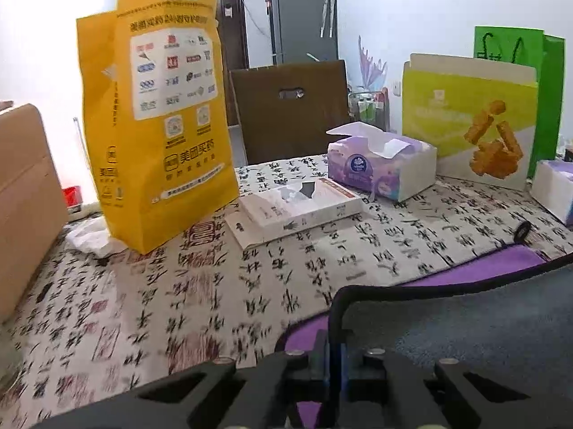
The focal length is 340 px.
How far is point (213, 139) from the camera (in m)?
0.385
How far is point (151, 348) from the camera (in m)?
0.245
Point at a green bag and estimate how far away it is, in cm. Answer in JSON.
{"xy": [530, 48], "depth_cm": 41.4}
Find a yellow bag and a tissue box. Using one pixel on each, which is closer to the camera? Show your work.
Yellow bag: pixel (156, 135), depth ≈ 30.5 cm
Tissue box: pixel (395, 167), depth ≈ 41.1 cm
Depths: 30.5 < 41.1
Closer to the camera: yellow bag
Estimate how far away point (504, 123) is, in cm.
42.3
